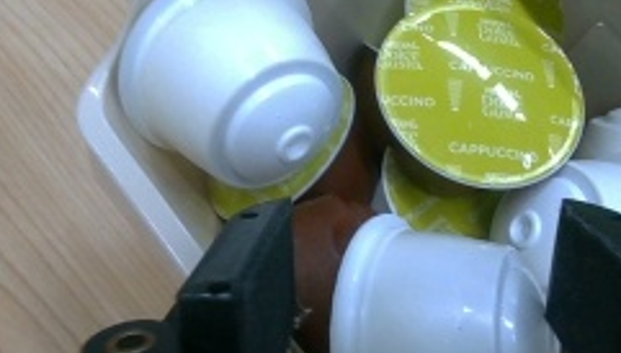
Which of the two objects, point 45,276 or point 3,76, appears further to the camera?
point 3,76

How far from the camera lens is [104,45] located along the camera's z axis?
0.216 meters

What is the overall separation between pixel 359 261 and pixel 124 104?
0.213 feet

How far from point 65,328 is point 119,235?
32 mm

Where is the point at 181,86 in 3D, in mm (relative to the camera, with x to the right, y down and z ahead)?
(-27, -19, 123)

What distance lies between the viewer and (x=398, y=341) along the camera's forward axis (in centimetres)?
9.7

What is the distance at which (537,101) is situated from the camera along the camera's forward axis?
5.31 inches

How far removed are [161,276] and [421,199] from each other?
0.267 feet

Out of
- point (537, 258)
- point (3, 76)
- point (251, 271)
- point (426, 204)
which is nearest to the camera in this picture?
point (251, 271)

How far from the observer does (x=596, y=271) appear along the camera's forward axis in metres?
0.077

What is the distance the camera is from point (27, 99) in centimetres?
19.4

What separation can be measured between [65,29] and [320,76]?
128mm

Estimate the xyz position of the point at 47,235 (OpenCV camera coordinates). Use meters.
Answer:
(-0.076, 0.018, 0.170)

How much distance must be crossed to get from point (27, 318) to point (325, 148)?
0.092m

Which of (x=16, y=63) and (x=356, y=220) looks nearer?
(x=356, y=220)

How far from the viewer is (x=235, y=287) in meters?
0.070

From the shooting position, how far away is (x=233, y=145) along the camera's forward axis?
12.4cm

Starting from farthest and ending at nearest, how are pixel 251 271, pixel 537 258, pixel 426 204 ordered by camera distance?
1. pixel 426 204
2. pixel 537 258
3. pixel 251 271

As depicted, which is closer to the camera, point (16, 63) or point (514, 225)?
point (514, 225)

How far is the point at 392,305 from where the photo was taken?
100 mm

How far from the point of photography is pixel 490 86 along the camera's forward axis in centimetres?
13.6

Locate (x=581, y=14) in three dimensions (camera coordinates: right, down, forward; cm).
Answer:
(8.9, -5.4, 18.0)
